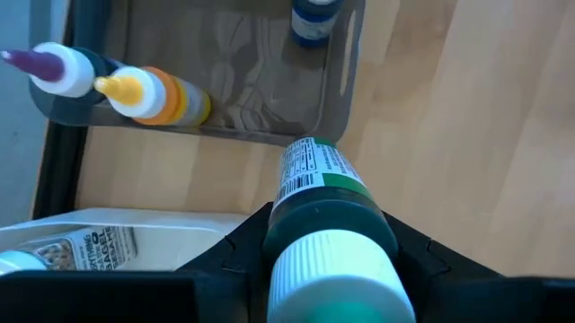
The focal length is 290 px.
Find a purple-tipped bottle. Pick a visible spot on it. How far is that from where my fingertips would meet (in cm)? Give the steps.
Where the fingertips would meet: at (316, 215), depth ≈ 11.0 cm
Purple-tipped bottle: at (45, 72), depth ≈ 14.7 cm
Ahead = object depth − fingertip depth = 14.7 − 11.0 = 3.7 cm
Right of the fingertips ≈ -13.5 cm
Down from the fingertips ≈ -6.6 cm
Distance = √(ahead² + right² + down²) = √(3.7² + (-13.5)² + (-6.6)²) = 15.5 cm
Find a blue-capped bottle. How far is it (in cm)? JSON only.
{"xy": [314, 16], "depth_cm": 18.1}
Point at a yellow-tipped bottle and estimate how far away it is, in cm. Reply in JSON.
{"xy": [153, 94], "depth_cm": 15.8}
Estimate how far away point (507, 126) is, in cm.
26.1
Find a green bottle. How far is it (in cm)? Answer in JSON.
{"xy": [328, 235], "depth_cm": 6.2}
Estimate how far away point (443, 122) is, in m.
0.260
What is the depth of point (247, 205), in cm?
26.7
